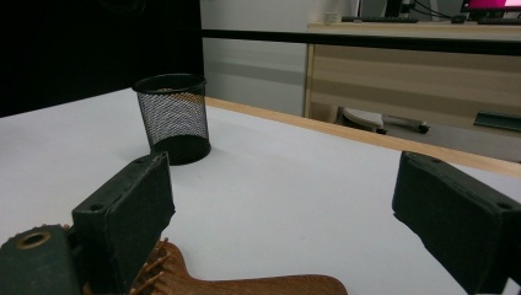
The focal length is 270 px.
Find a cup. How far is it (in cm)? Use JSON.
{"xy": [171, 92], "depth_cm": 29.8}
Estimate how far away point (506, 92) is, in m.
1.067
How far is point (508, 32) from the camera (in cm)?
98.8
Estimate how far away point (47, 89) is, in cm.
87.8
